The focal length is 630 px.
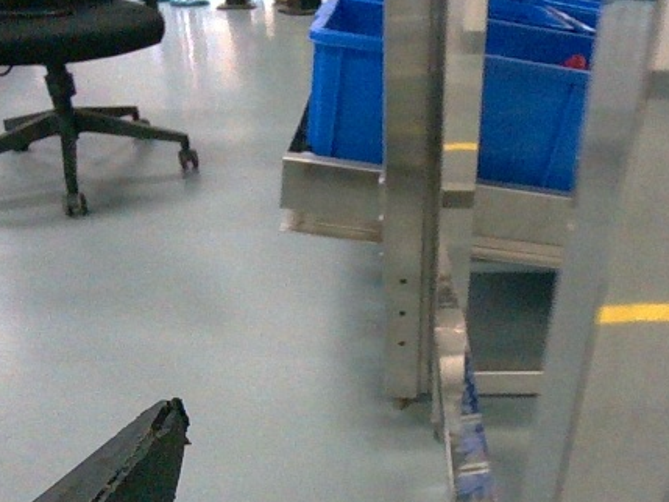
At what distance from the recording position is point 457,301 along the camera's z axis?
0.736m

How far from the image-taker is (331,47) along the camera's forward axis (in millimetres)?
767

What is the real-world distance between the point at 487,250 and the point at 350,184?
0.688 feet

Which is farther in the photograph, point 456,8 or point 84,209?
point 84,209

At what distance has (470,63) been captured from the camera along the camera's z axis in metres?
0.605

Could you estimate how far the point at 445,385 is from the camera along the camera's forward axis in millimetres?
669

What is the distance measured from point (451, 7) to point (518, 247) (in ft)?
1.195

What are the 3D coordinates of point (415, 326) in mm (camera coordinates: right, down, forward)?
(109, 102, 826)

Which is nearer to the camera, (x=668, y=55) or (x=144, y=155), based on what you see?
(x=668, y=55)

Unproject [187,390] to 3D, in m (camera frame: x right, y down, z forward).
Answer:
(-0.228, 0.219, 0.981)

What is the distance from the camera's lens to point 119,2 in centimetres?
176.3

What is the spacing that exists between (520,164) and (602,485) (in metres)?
0.674

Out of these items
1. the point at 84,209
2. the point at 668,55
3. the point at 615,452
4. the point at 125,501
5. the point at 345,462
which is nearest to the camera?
the point at 125,501

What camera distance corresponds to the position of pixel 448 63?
60.7 centimetres

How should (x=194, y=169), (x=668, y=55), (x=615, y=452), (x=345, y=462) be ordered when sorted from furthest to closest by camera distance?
(x=194, y=169) > (x=345, y=462) > (x=615, y=452) > (x=668, y=55)

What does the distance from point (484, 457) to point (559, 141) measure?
0.438 m

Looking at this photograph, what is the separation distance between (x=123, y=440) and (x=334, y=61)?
73.2cm

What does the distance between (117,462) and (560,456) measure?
161 mm

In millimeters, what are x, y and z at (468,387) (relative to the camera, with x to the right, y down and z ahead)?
(146, 149, 666)

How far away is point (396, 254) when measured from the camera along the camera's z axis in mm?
779

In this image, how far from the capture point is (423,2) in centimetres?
64.0

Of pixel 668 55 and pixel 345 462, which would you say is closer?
pixel 668 55

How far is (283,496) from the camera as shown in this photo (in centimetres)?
79.0
